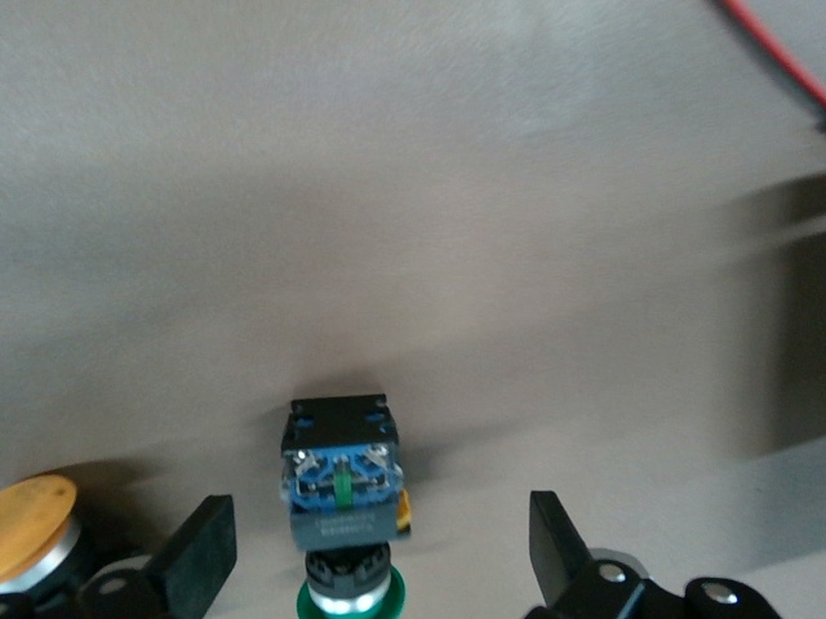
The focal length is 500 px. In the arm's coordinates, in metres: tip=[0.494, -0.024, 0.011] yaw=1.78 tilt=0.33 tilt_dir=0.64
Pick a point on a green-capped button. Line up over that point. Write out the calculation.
Green-capped button: at (341, 503)
Spot straight below the gripper: (385, 504)
Error right in the picture ≈ -0.014 m
Error up in the picture ≈ 0.007 m
Picture right, in the arm's axes = (cos(yaw), sin(yaw)) = (cos(1.78), sin(1.78)) = (-0.208, 0.978)
Picture up, in the arm's axes = (-sin(yaw), cos(yaw)) = (-0.978, -0.208)
Move = error right × picture right + error up × picture up = -0.014 × (-0.208, 0.978) + 0.007 × (-0.978, -0.208) = (-0.004, -0.015) m
Target = tip + move = (0.494, -0.024) + (-0.004, -0.015) = (0.490, -0.039) m
Distance to move = √((-0.004)² + (-0.015)²) = 0.016 m
Lined up before moving (within 0.02 m)? 0.016 < 0.02, so yes
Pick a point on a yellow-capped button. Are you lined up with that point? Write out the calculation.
Yellow-capped button: at (36, 526)
Spot straight below the gripper: (385, 504)
Error right in the picture ≈ -0.101 m
Error up in the picture ≈ 0.009 m, after correcting for the viewing angle (in raw pixels, the point is below the landing spot)
Picture right, in the arm's axes = (cos(yaw), sin(yaw)) = (cos(1.78), sin(1.78)) = (-0.208, 0.978)
Picture up, in the arm's axes = (-sin(yaw), cos(yaw)) = (-0.978, -0.208)
Move = error right × picture right + error up × picture up = -0.101 × (-0.208, 0.978) + 0.009 × (-0.978, -0.208) = (0.012, -0.101) m
Target = tip + move = (0.494, -0.024) + (0.012, -0.101) = (0.506, -0.125) m
Distance to move = √(0.012² + (-0.101)²) = 0.102 m
Lined up (within 0.02 m)? 0.102 ≥ 0.02, so no
